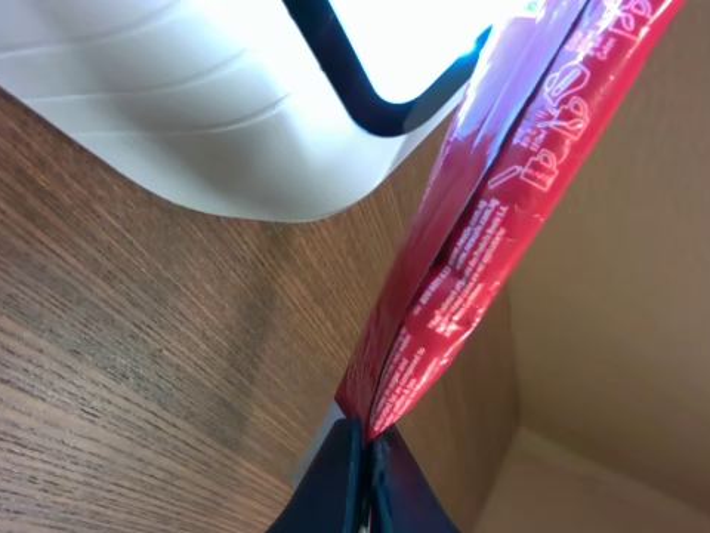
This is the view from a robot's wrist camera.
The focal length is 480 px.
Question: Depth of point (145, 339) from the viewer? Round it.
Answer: 14 cm

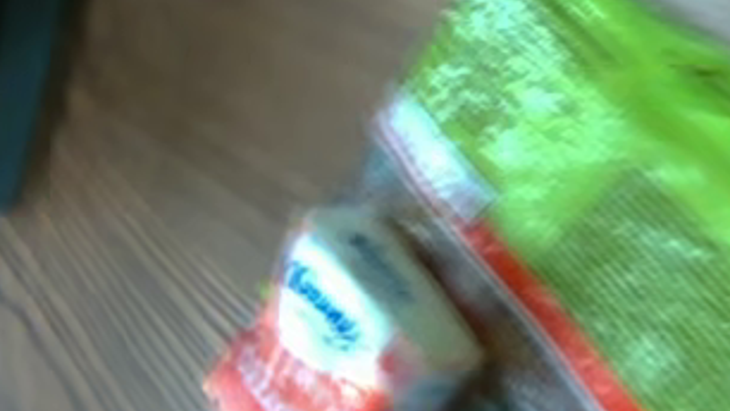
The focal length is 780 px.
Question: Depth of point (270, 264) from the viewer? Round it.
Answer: 30 cm

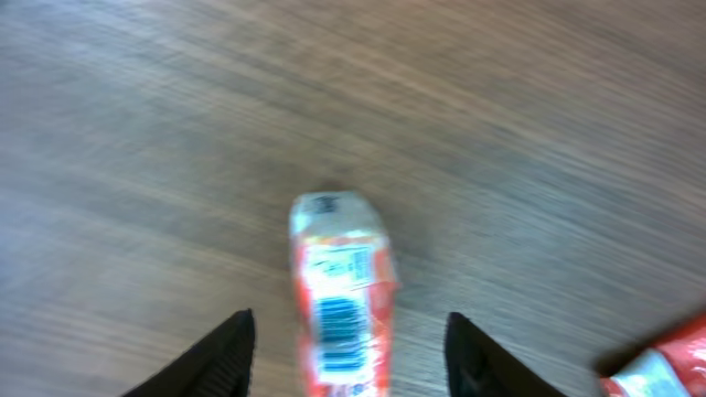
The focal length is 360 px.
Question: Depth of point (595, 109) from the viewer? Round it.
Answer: 15 cm

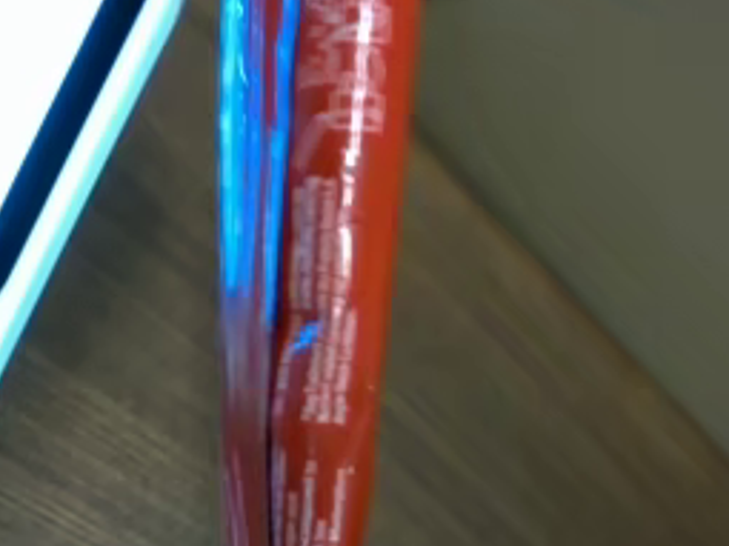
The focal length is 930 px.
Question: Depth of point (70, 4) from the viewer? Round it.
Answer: 16 cm

